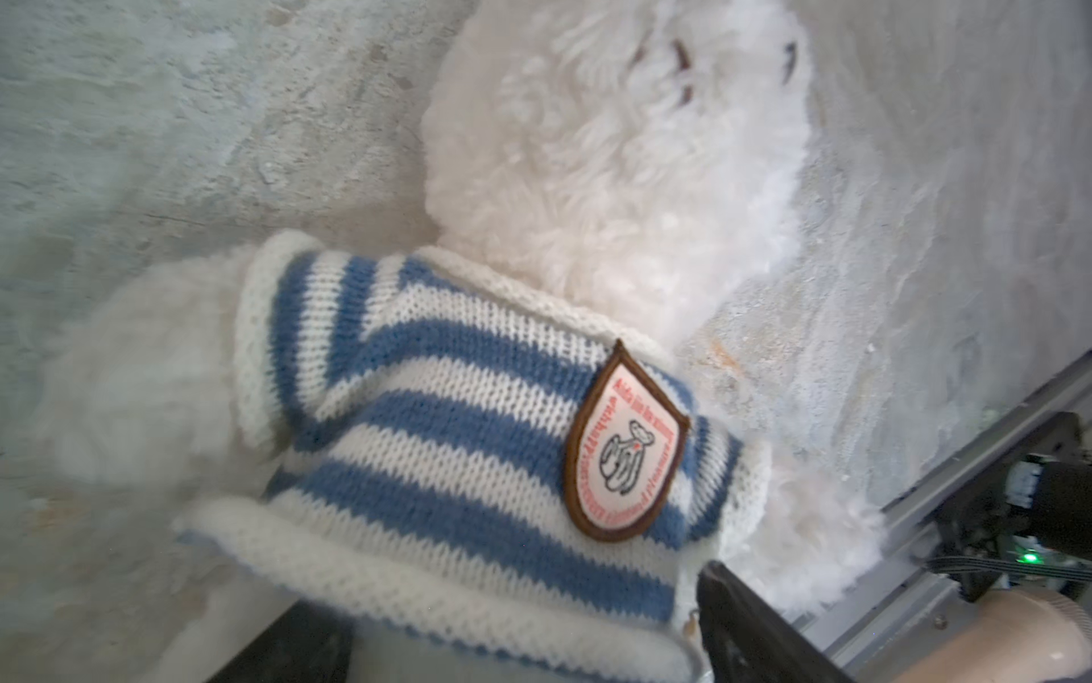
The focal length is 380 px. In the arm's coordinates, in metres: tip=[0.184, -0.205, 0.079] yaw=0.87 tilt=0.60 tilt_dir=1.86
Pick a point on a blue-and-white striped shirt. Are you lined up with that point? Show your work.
Blue-and-white striped shirt: pixel (450, 414)
Spot straight below the gripper: (461, 493)
Error right in the image ≈ -0.020 m
Error up in the image ≈ 0.041 m
Image right, in the arm's axes = (cos(yaw), sin(yaw)) = (cos(0.87), sin(0.87)) = (0.645, 0.764)
Image up, in the arm's axes = (-sin(yaw), cos(yaw)) = (-0.764, 0.645)
Move = error right × image right + error up × image up = -0.020 × (0.645, 0.764) + 0.041 × (-0.764, 0.645) = (-0.044, 0.011) m
Goal = tip + move = (0.184, -0.205) + (-0.044, 0.011) = (0.140, -0.194) m
Length of the move = √((-0.044)² + 0.011²) = 0.045 m
Lined up (within 0.02 m)? 0.045 ≥ 0.02, so no
